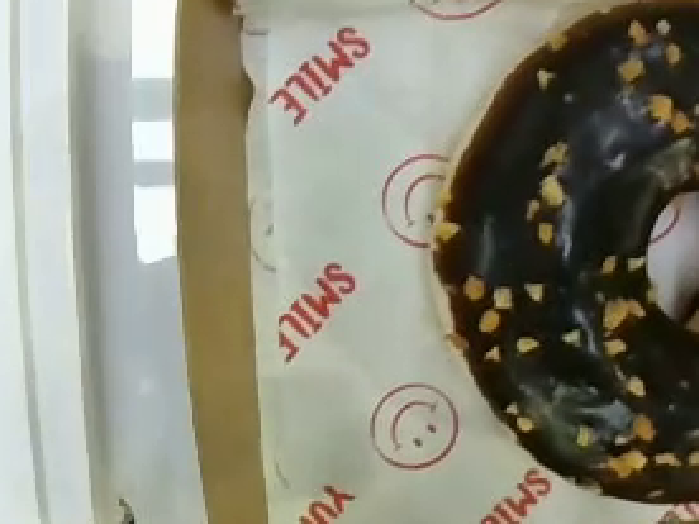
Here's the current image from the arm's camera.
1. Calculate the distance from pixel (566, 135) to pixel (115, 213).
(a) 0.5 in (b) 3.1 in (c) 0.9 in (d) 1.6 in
(b) 3.1 in
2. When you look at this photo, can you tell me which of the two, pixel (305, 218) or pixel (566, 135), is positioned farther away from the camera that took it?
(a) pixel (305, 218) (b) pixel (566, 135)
(a) pixel (305, 218)
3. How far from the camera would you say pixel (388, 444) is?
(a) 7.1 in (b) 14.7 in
(a) 7.1 in
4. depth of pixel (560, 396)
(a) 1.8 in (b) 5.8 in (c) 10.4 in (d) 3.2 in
(b) 5.8 in
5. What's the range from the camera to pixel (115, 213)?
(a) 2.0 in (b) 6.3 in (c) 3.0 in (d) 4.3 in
(b) 6.3 in
